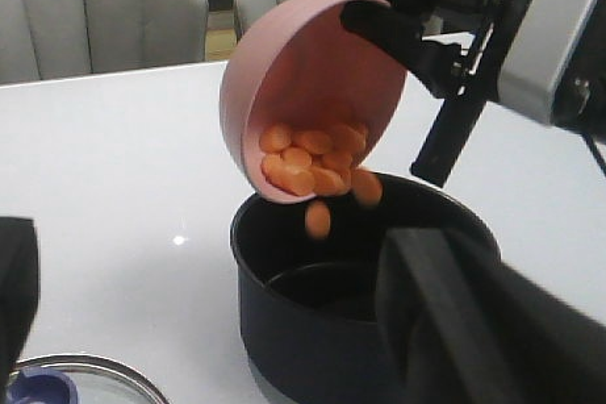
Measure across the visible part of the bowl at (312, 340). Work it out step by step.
Physical size ≈ 17.1 cm
Opposite edges: (279, 390), (397, 177)
Size in the image = √((397 - 279)² + (390 - 177)²) = 244 px
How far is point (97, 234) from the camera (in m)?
0.59
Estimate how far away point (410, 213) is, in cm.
47.3
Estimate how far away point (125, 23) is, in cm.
140.7
